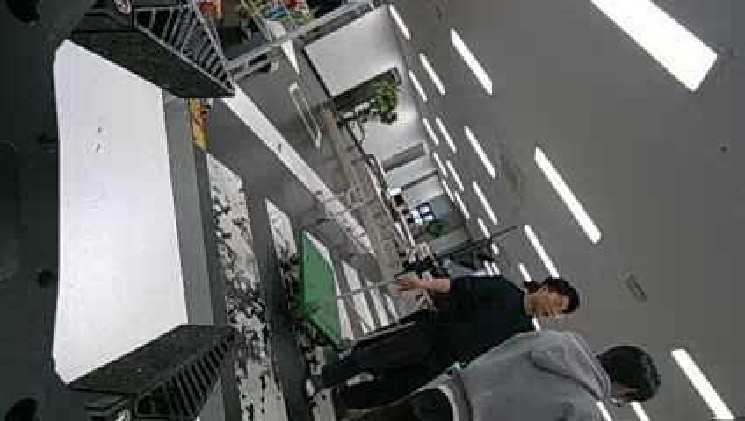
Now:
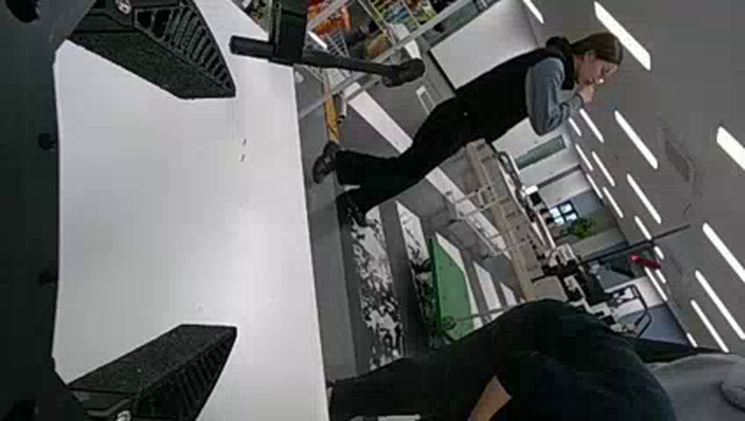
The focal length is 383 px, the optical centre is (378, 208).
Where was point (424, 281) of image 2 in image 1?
[293, 280]
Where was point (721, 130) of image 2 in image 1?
[537, 149]
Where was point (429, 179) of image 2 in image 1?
[300, 179]
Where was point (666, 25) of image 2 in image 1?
[503, 59]
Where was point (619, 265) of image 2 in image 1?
[465, 260]
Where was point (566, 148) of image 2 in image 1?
[426, 155]
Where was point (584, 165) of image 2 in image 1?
[439, 171]
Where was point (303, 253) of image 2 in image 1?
[170, 253]
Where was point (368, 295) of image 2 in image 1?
[233, 297]
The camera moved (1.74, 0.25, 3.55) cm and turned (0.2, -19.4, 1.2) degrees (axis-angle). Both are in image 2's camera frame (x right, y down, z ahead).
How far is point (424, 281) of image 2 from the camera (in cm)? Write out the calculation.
Same point in image 1: (293, 280)
Lens distortion: small
With the camera's turn undone = (293, 280) rotated by (-0.2, 19.4, -1.2) degrees = (426, 281)
Disparity in x = 426 - 424 = 2 px, too small to triangulate
Depth ≈ 297.3 cm
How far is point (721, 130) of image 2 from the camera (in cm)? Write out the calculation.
Same point in image 1: (537, 149)
Lens distortion: small
With the camera's turn undone = (537, 149) rotated by (-0.2, 19.4, -1.2) degrees = (720, 131)
Disparity in x = 720 - 721 = -1 px, too small to triangulate
Depth ≈ 352.6 cm
